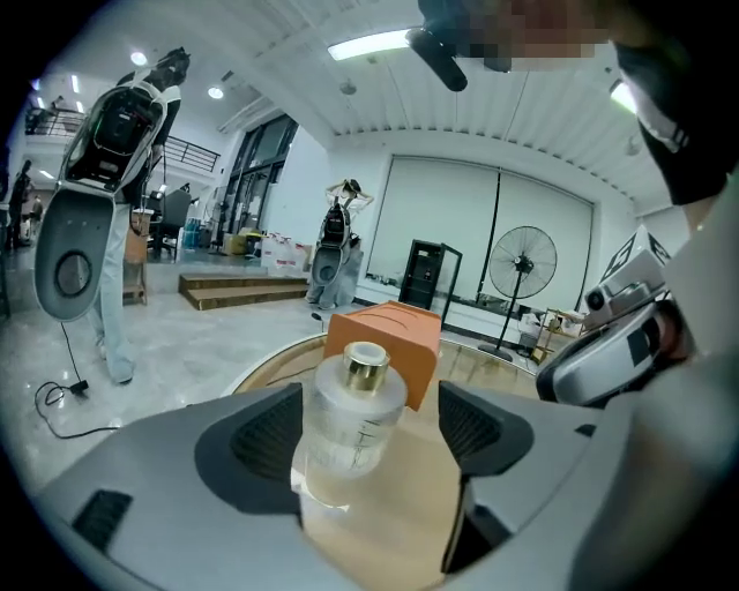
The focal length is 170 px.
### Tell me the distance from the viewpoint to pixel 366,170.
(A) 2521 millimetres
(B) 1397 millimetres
(A)

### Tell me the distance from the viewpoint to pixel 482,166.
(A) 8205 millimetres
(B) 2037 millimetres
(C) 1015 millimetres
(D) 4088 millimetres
(B)

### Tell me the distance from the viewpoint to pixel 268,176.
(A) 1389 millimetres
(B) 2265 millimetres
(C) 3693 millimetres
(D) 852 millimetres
(C)

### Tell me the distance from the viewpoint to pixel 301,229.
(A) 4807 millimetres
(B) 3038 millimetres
(B)

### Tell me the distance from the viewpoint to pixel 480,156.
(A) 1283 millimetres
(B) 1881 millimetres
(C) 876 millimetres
(B)

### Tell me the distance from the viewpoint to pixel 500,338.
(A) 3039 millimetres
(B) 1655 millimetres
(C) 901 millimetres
(B)

